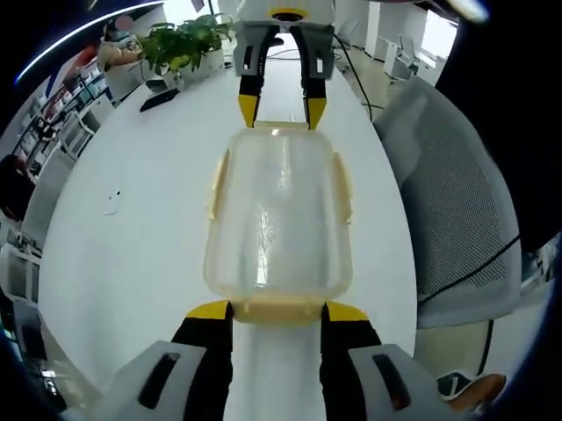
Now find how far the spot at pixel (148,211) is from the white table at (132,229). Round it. 0.05 m
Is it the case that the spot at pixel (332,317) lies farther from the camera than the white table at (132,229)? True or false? False
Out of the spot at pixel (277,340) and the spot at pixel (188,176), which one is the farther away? The spot at pixel (188,176)
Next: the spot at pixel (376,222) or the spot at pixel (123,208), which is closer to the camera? The spot at pixel (376,222)
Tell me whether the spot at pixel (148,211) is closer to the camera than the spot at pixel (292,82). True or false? True
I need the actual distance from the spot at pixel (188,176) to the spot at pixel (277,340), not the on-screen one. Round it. 0.30 m
